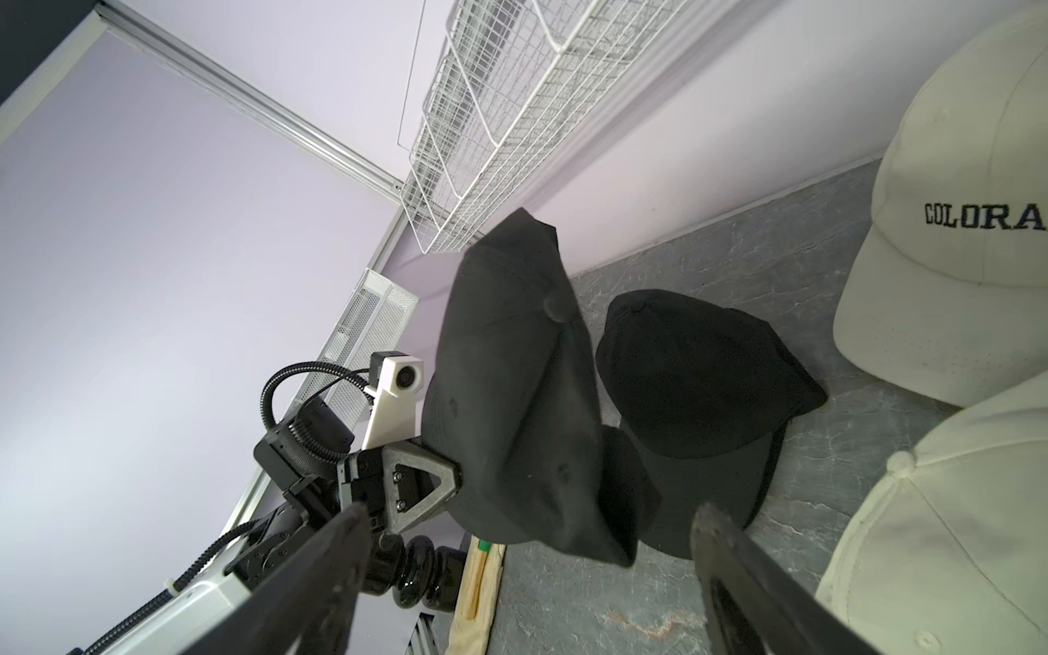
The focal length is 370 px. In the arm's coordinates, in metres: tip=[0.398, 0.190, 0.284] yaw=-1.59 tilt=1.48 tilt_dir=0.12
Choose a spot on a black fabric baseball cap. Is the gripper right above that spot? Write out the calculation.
Black fabric baseball cap: pixel (511, 397)
Spot straight below the gripper: below the picture
Error right in the picture ≈ -0.029 m
Error up in the picture ≈ 0.070 m
Picture right, in the arm's axes = (cos(yaw), sin(yaw)) = (cos(-1.59), sin(-1.59)) = (-0.019, -1.000)
Picture up, in the arm's axes = (-sin(yaw), cos(yaw)) = (1.000, -0.019)
Move = error right × picture right + error up × picture up = -0.029 × (-0.019, -1.000) + 0.070 × (1.000, -0.019) = (0.071, 0.028) m
Target = tip + move = (0.398, 0.190) + (0.071, 0.028) = (0.469, 0.218) m
Distance to move = √(0.071² + 0.028²) = 0.076 m
Lined up (within 0.02 m)? 0.076 ≥ 0.02, so no
